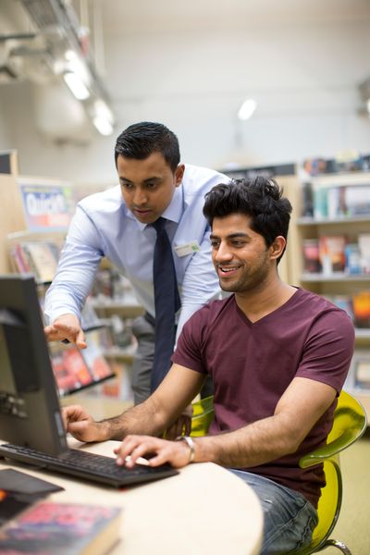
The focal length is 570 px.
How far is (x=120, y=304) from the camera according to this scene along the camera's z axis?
207 inches

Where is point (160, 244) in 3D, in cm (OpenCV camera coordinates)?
(-9, -12, 209)

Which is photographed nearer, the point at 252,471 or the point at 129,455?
the point at 129,455

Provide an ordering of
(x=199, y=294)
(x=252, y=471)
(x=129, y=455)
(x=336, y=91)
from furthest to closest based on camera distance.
(x=336, y=91) → (x=199, y=294) → (x=252, y=471) → (x=129, y=455)

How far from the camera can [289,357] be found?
1.52 metres

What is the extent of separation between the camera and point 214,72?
7.73 metres

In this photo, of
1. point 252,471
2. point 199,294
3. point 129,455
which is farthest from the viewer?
point 199,294

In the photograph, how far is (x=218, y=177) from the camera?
2.19 meters

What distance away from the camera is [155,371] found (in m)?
2.08

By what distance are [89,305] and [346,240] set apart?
214 cm

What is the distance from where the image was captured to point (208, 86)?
7766 mm

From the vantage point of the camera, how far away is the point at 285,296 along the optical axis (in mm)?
1624

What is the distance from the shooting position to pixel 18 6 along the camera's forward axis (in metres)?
6.32

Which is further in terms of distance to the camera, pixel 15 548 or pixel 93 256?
pixel 93 256

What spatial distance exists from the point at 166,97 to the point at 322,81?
2.12 metres

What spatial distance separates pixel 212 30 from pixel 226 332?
6889 millimetres

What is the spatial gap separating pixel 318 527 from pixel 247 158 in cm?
666

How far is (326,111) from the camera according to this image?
24.9ft

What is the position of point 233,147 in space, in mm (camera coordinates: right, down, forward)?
(669, -1790, 7816)

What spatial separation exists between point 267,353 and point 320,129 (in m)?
6.64

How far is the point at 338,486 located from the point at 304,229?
3.39 metres

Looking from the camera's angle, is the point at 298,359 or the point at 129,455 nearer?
the point at 129,455

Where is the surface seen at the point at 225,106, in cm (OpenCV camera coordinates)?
(55, -233, 777)
